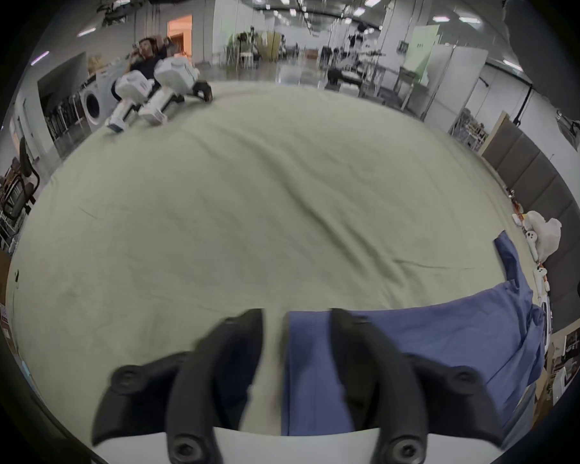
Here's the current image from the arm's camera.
Operator: Guess how far the spot at pixel (281,178) is from the lens.
(A) 414 mm (B) 231 mm
Robot: B
Operator: The spot at pixel (178,249) is how far from the camera?
(A) 313 mm (B) 160 mm (C) 612 mm
Robot: B
Operator: Guess how far the spot at pixel (199,221) is from the lens.
(A) 181 mm (B) 117 mm
Robot: A
Operator: Camera distance of the spot at pixel (167,312)?
(A) 63 mm (B) 125 mm (C) 89 mm
Robot: B
Operator: I'd like the distance from the camera to the spot at pixel (311,275).
(A) 161 mm (B) 300 mm
Robot: A
Operator: Report the point-to-point distance between the spot at pixel (311,275) and the spot at pixel (178,249).
(A) 34 mm (B) 67 mm (C) 17 mm (D) 132 mm
Robot: D
